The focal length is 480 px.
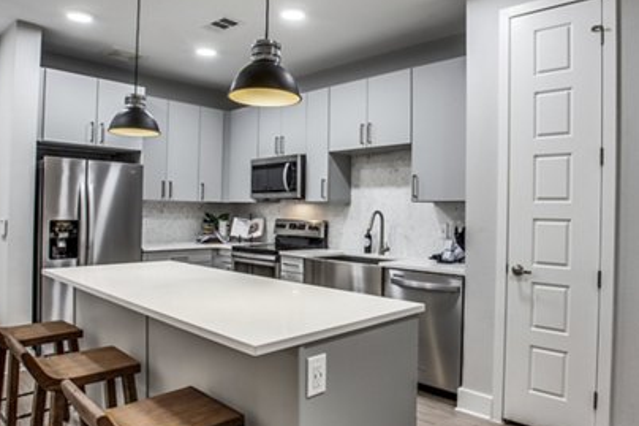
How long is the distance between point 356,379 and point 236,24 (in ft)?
9.91

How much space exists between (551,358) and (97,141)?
402cm

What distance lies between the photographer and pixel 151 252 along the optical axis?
186 inches

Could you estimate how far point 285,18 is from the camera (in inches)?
143

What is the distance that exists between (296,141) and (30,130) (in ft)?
7.38

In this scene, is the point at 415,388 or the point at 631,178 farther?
the point at 631,178

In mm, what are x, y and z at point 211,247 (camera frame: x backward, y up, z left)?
(-5135, -364, 1127)

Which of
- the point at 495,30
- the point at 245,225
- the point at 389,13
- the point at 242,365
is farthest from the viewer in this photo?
the point at 245,225

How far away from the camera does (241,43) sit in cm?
422

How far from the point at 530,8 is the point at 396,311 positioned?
2042 millimetres

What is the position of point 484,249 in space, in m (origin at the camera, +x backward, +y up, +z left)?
(-2.93, -0.23, -1.03)

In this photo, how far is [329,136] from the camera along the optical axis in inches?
177

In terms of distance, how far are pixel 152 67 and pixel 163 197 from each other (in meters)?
1.34

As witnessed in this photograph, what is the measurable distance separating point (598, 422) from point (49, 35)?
4861 mm

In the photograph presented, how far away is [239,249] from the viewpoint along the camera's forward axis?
16.3 ft

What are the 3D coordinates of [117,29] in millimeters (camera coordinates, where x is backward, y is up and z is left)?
(-3967, 1483, 1618)

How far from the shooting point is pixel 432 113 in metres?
3.66

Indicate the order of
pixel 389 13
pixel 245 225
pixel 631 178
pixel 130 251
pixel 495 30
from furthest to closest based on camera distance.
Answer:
pixel 245 225 > pixel 130 251 > pixel 389 13 > pixel 495 30 > pixel 631 178

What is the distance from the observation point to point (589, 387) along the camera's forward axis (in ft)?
8.18

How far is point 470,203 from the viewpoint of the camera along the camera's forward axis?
3.02 m

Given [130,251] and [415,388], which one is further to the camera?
[130,251]

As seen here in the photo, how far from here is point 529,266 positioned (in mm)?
2718
